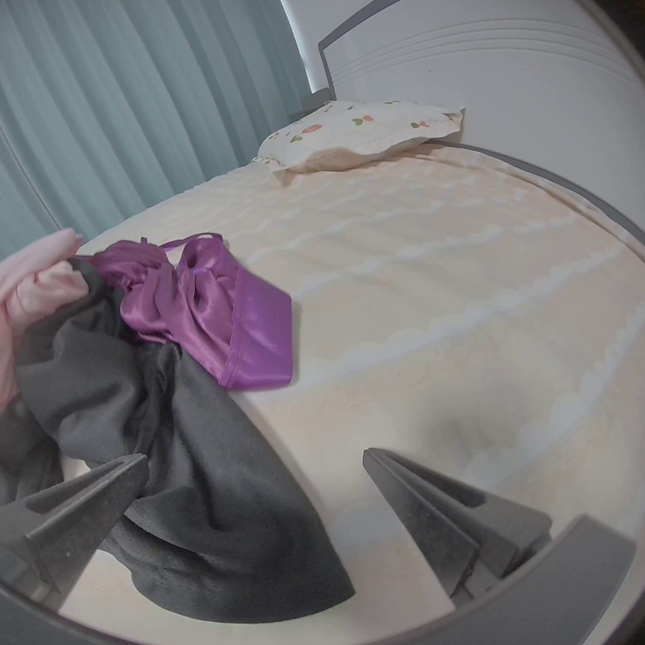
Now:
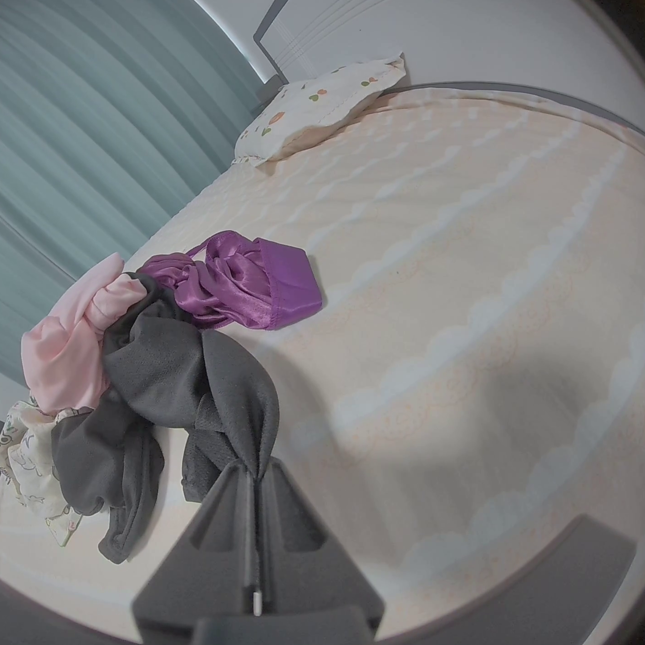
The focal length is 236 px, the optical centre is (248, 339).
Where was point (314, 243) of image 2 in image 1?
[306, 289]
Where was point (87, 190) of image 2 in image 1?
[100, 141]
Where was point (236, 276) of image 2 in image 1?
[199, 303]
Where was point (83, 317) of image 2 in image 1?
[2, 306]
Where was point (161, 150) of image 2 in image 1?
[187, 124]
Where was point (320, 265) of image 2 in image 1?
[304, 322]
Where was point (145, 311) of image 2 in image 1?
[77, 317]
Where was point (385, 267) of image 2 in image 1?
[384, 359]
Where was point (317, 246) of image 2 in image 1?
[309, 294]
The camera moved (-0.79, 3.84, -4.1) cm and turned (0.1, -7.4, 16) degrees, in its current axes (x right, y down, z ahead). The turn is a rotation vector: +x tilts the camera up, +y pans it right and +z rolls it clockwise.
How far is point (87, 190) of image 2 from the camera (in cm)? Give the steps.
In image 1: (100, 141)
Lens distortion: too large to triangulate
Estimated depth ≈ 109.3 cm
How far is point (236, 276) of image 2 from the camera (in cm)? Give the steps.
In image 1: (199, 303)
Lens distortion: small
Corrected for the turn = (199, 303) rotated by (-0.1, 7.4, -16) degrees = (222, 315)
Disparity in y = 315 - 276 = 39 px
Pixels from centre = 315 - 339 = -24 px
Depth = (focal length * move down - pixels from centre * move ahead) / disparity = (236 * 3.84 - (-24) * (-4.1)) / 39 = (906.24 - 98.4) / 39 = 807.84 / 39 = 20.7 cm
